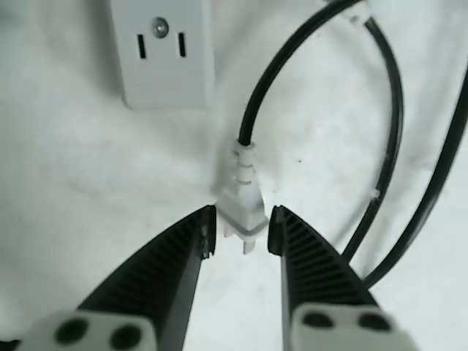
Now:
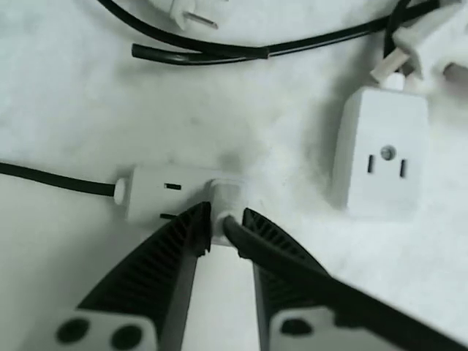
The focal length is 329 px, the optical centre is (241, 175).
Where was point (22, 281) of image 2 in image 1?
out of view
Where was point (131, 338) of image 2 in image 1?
on the gripper
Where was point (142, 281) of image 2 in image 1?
on the gripper
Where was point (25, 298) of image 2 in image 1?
out of view
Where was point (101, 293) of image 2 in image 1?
on the gripper
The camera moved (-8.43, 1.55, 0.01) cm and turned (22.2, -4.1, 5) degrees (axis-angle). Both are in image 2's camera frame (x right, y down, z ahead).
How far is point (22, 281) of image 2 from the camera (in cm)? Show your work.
Same point in image 1: out of view, so can't triangulate
Depth by eye ~ 14.7 cm
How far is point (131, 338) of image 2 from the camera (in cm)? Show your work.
Same point in image 1: it moves with the camera, so can't triangulate
Depth by eye ~ 7.2 cm
